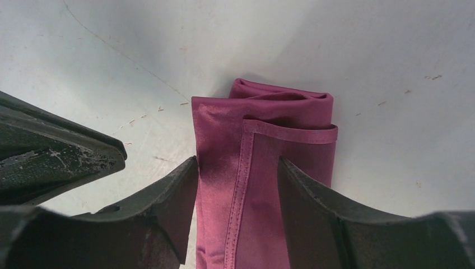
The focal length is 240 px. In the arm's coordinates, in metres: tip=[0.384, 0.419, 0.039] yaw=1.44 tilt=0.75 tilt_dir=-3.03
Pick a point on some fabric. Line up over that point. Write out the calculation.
Fabric: pixel (261, 125)
Going straight down, the gripper lands at: (237, 161)
Offset right in the image ≈ 0.014 m
Offset up in the image ≈ 0.023 m
Image right, in the arm's axes = (cos(yaw), sin(yaw)) = (cos(1.44), sin(1.44)) = (0.130, 0.991)
Image up, in the arm's axes = (-sin(yaw), cos(yaw)) = (-0.991, 0.130)
Move = offset right · image right + offset up · image up = 0.014 · (0.130, 0.991) + 0.023 · (-0.991, 0.130) = (-0.021, 0.017) m
Goal = tip + move = (0.384, 0.419) + (-0.021, 0.017) = (0.363, 0.436) m
Distance to move = √((-0.021)² + 0.017²) = 0.027 m
Lined up before moving (within 0.02 m)? 0.027 ≥ 0.02, so no
